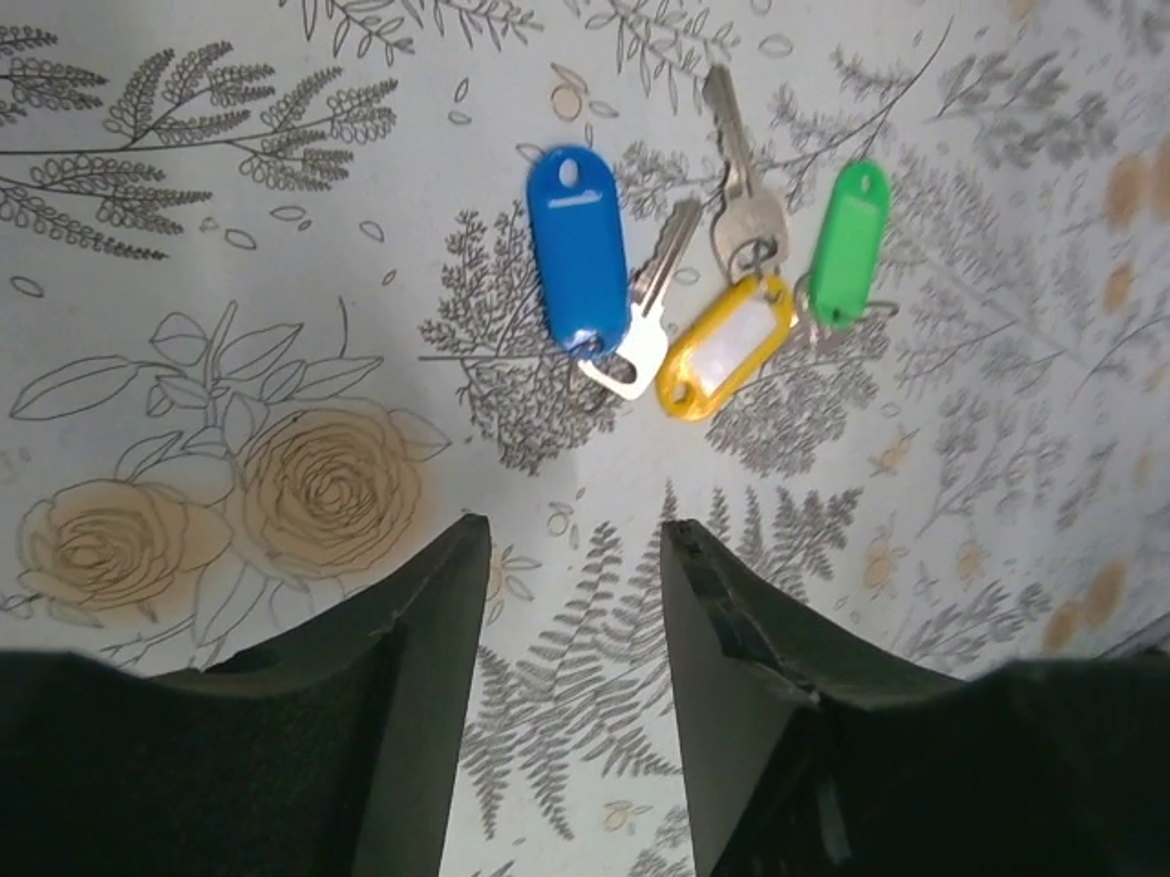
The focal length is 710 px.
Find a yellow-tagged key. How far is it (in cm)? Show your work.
Location: (744, 327)
Edges: (664, 408), (787, 285)
Span in the image = √((787 - 664)² + (408 - 285)²) = 174 px
Actual span ≈ 4.9 cm
Distance = focal length × actual span / span in the image = 710 × 4.9 / 174 = 20.0 cm
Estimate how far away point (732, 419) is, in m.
0.204
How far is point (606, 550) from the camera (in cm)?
19.3
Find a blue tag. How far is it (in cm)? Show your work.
Location: (574, 211)
Edges: (565, 146), (595, 356)
Span in the image = √((595 - 565)² + (356 - 146)²) = 212 px
Actual span ≈ 4.8 cm
Distance = focal length × actual span / span in the image = 710 × 4.8 / 212 = 16.1 cm
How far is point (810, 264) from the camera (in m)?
0.205
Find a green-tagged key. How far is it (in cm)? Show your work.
Location: (850, 232)
Edges: (829, 325), (870, 160)
Span in the image = √((870 - 829)² + (325 - 160)²) = 170 px
Actual span ≈ 4.9 cm
Distance = focal length × actual span / span in the image = 710 × 4.9 / 170 = 20.5 cm
